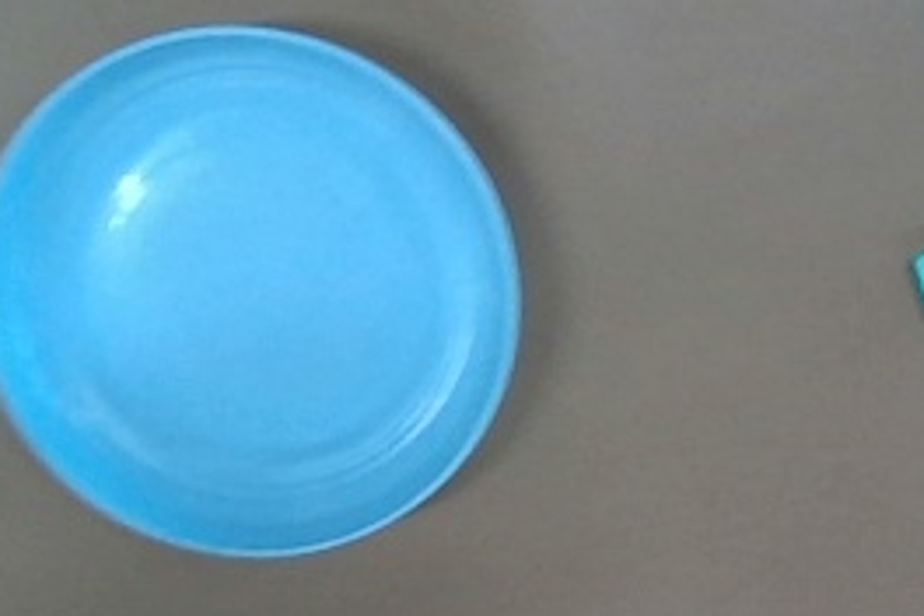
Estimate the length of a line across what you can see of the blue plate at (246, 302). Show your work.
Real span ≈ 19.7 cm
Edges: (245, 29), (245, 554)
Apparent span = 554 - 29 = 525 px
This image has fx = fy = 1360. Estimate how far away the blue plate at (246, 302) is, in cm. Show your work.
Depth = focal length × real span / apparent span = 1360 × 19.7 / 525 = 51.0 cm
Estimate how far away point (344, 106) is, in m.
0.493
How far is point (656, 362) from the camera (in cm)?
53.1
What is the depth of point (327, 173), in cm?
50.2
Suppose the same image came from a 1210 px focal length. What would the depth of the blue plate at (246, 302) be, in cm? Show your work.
Depth = focal length × real span / apparent span = 1210 × 19.7 / 525 = 45.4 cm
